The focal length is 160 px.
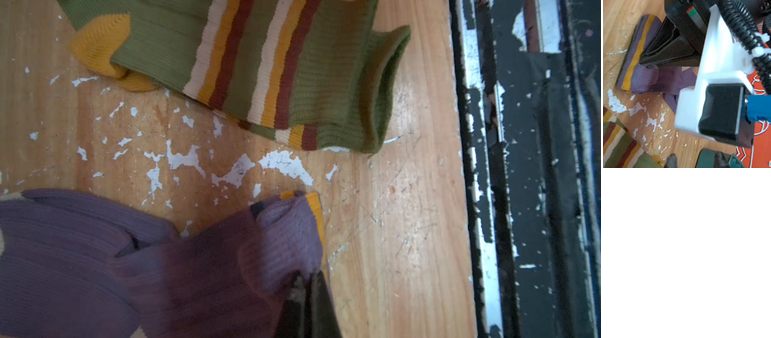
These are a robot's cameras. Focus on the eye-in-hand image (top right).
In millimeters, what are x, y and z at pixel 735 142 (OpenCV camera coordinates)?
(26, 29, 85)

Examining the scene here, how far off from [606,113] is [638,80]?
0.056 metres

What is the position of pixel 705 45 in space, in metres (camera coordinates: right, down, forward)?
(0.013, -0.026, 0.110)

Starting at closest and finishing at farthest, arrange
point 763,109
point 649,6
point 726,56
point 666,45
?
point 763,109, point 726,56, point 666,45, point 649,6

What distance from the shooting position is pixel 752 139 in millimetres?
96

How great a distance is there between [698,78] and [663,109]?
0.202 meters

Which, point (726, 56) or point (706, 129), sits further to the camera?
point (726, 56)

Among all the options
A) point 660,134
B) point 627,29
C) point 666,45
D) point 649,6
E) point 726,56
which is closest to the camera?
point 726,56

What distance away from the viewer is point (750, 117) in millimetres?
88

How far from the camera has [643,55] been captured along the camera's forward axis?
0.631 ft

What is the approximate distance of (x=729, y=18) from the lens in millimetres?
96

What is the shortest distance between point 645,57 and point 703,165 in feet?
1.008

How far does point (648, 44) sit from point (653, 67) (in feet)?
0.091

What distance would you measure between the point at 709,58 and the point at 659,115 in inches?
8.08

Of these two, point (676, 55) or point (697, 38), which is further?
point (676, 55)

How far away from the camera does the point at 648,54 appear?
0.602ft

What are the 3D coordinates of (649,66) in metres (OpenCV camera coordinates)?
(-0.045, -0.021, 0.195)

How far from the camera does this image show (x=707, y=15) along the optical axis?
0.388 feet

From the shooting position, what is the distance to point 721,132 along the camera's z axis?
0.280 feet

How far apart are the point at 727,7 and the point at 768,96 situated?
0.187 feet

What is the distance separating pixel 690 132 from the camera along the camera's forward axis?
0.098 meters

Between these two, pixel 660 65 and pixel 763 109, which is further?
pixel 660 65

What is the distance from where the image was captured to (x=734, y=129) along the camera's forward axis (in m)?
0.082
